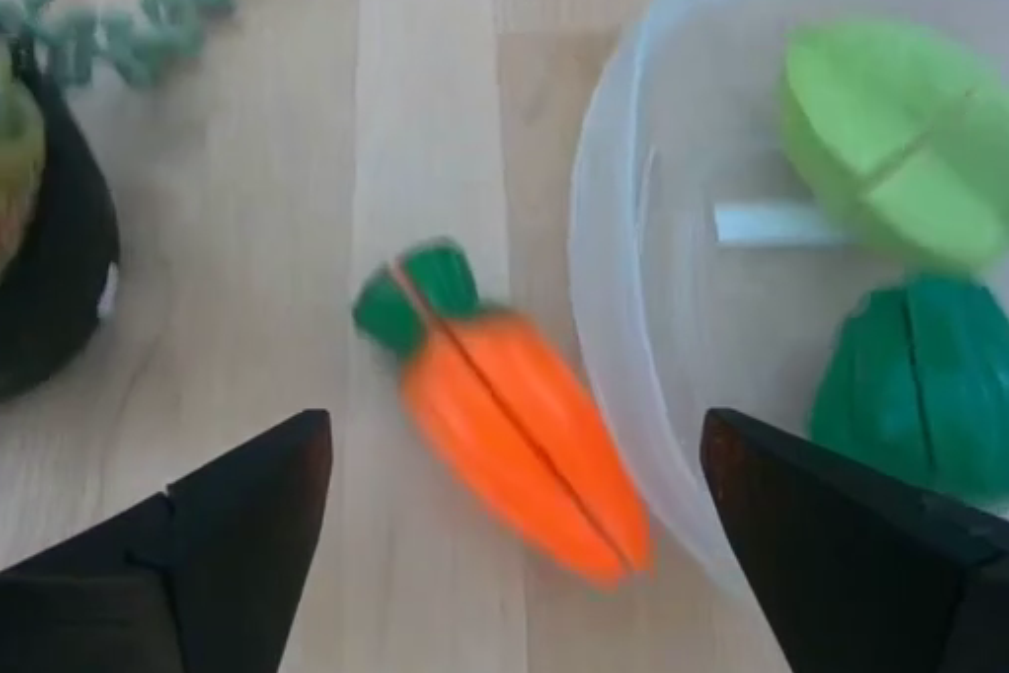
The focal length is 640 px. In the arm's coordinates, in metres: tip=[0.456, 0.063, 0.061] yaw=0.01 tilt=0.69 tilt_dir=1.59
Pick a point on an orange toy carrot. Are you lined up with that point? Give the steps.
Orange toy carrot: pixel (496, 401)
Where the gripper would land if lowered vertically: (513, 468)
Offset right in the image ≈ -0.004 m
Offset up in the image ≈ 0.014 m
Image right, in the arm's axes = (cos(yaw), sin(yaw)) = (cos(0.01), sin(0.01)) = (1.000, 0.010)
Image up, in the arm's axes = (-sin(yaw), cos(yaw)) = (-0.010, 1.000)
Move = offset right × image right + offset up × image up = -0.004 × (1.000, 0.010) + 0.014 × (-0.010, 1.000) = (-0.004, 0.014) m
New position = tip + move = (0.456, 0.063) + (-0.004, 0.014) = (0.452, 0.077) m
Distance to move = √((-0.004)² + 0.014²) = 0.015 m
Lined up (within 0.02 m)? 0.015 < 0.02, so yes
